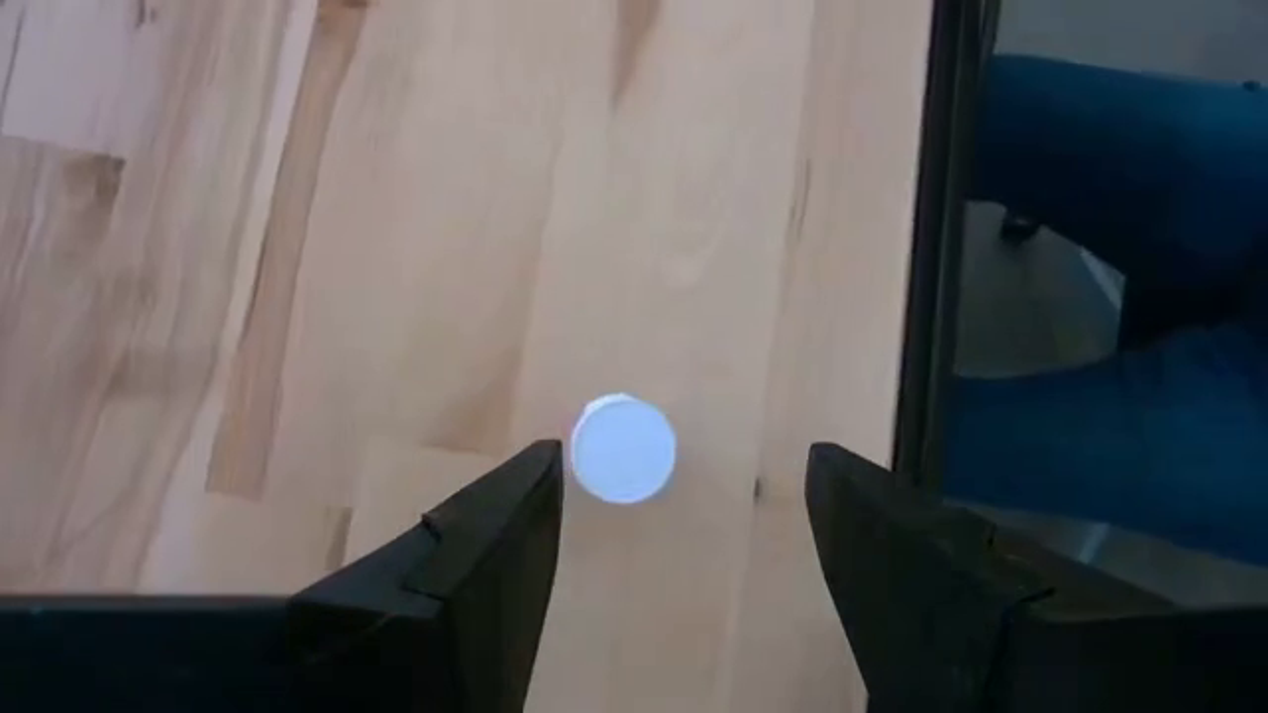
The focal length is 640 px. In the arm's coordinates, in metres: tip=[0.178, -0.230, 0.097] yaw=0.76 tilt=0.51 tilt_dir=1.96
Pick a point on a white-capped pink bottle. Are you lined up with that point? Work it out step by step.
White-capped pink bottle: at (625, 446)
Where the gripper would land: (642, 464)
Error right in the picture ≈ -0.004 m
Error up in the picture ≈ 0.005 m
Picture right, in the arm's axes = (cos(yaw), sin(yaw)) = (cos(0.76), sin(0.76)) = (0.725, 0.689)
Picture up, in the arm's axes = (-sin(yaw), cos(yaw)) = (-0.689, 0.725)
Move = error right * picture right + error up * picture up = -0.004 * (0.725, 0.689) + 0.005 * (-0.689, 0.725) = (-0.006, 0.001) m
Target = tip + move = (0.178, -0.230) + (-0.006, 0.001) = (0.172, -0.229) m
Distance to move = sqrt((-0.006)^2 + 0.001^2) = 0.006 m
Lined up (within 0.02 m)? 0.006 < 0.02, so yes
